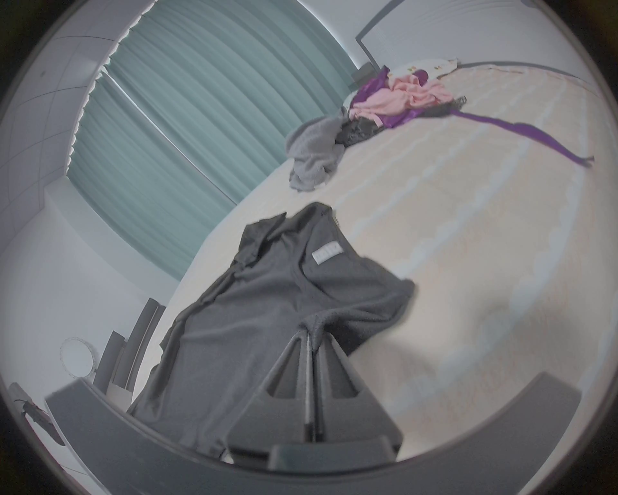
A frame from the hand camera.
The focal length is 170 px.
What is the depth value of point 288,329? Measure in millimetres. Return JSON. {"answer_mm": 143}
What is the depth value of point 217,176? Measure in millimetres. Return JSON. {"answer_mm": 1425}
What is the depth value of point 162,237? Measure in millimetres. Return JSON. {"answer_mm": 1689}
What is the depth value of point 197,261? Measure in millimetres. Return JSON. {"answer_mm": 879}
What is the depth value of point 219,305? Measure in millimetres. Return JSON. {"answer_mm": 284}
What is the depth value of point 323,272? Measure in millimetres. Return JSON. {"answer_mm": 155}
